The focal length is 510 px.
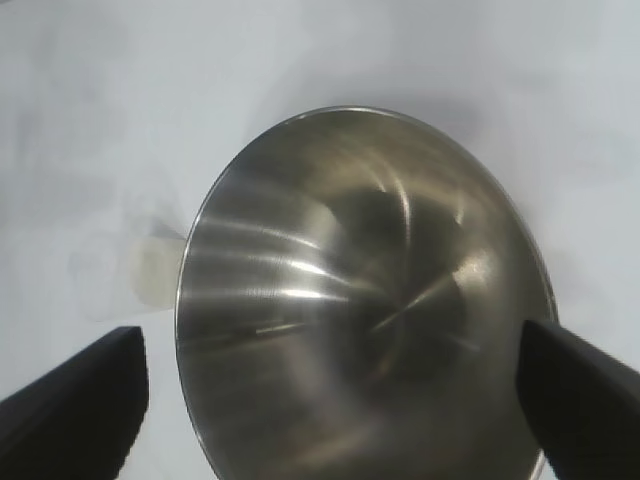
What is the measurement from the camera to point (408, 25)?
32.2 centimetres

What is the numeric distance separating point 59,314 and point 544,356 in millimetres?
450

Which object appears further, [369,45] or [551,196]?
[369,45]

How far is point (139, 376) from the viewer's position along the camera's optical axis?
0.117 meters

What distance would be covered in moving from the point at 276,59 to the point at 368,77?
0.080 m

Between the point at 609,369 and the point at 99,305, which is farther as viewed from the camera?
the point at 99,305

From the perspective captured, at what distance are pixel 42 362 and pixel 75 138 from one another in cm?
20.7

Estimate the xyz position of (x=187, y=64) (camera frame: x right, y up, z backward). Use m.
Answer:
(-0.112, 0.135, -0.424)

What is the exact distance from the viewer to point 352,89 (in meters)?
0.336

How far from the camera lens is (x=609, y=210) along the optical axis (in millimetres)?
247

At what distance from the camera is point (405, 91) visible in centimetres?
31.6

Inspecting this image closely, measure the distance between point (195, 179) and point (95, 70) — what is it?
18.7 cm

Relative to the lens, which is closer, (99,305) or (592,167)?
(592,167)

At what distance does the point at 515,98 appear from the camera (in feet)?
0.917

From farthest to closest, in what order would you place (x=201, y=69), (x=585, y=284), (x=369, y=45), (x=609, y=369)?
(x=201, y=69)
(x=369, y=45)
(x=585, y=284)
(x=609, y=369)

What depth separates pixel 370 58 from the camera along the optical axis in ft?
1.092

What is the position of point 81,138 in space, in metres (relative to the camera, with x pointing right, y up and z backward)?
(-0.226, 0.085, -0.484)

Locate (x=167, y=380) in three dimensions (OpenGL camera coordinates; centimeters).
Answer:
(-11.3, -11.0, -37.5)

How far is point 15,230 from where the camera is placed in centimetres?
51.8

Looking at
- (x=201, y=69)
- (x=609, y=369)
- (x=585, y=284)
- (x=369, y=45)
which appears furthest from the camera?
(x=201, y=69)

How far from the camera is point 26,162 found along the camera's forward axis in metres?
0.528

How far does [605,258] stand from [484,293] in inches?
2.26

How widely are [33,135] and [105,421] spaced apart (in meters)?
0.515
